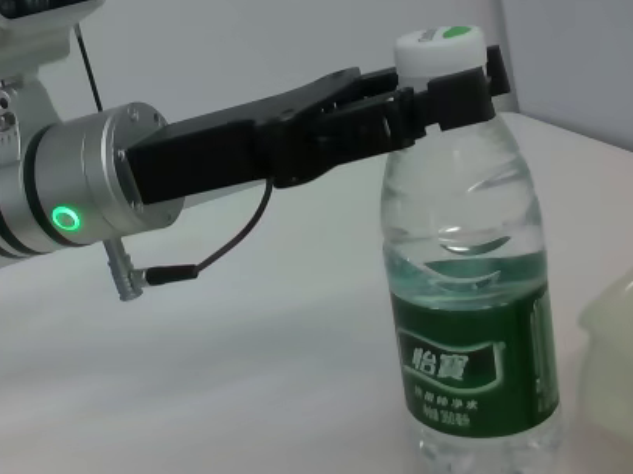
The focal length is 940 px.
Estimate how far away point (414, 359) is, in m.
0.382
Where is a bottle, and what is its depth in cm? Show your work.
Position in the image: (467, 263)
Endpoints: (396, 324), (547, 304)
Apparent size = √((547 − 396)² + (324 − 304)²) = 152 px
True size ≈ 5.9 cm
Depth = focal length × true size / apparent size = 940 × 5.9 / 152 = 36.5 cm
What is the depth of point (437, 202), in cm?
35.8
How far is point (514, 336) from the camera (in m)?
0.365
